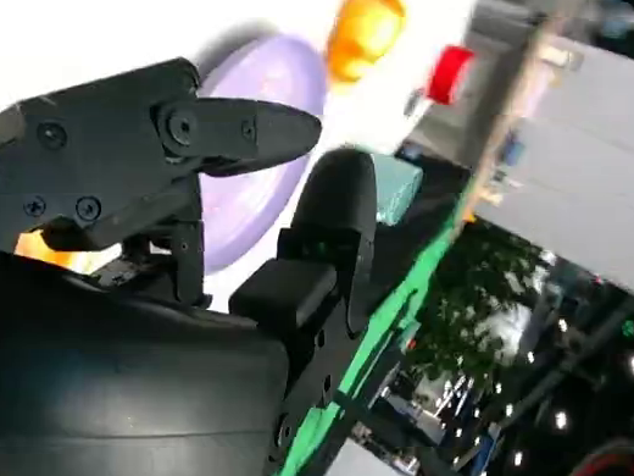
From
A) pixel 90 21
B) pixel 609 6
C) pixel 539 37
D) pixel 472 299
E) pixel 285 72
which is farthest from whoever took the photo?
pixel 472 299

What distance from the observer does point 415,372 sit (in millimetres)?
4695

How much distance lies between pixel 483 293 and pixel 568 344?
1.225 m

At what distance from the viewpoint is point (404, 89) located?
72.0cm

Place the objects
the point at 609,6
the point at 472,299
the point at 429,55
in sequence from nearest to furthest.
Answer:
1. the point at 429,55
2. the point at 609,6
3. the point at 472,299

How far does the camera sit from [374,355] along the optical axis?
1.395 metres

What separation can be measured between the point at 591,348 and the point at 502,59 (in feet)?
11.676

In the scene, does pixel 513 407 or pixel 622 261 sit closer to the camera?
pixel 622 261

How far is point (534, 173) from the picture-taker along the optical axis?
2.558 meters

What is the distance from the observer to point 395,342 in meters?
1.610

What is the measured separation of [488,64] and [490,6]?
0.850 feet

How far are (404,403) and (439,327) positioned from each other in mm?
939

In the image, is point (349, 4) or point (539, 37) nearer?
point (349, 4)

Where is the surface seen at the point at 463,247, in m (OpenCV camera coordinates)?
(1.280, 0.079, 4.232)

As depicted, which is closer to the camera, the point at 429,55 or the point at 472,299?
the point at 429,55

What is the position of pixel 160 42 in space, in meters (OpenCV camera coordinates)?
(-0.085, -0.106, 0.254)

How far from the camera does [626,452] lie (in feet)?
13.397

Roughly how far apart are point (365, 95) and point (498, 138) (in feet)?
5.555

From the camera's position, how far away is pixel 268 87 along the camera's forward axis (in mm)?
365

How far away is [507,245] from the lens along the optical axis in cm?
415.8

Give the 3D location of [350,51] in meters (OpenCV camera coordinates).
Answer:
(0.030, -0.169, 0.434)

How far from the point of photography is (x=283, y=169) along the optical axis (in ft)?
1.446

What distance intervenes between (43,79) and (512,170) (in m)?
2.691
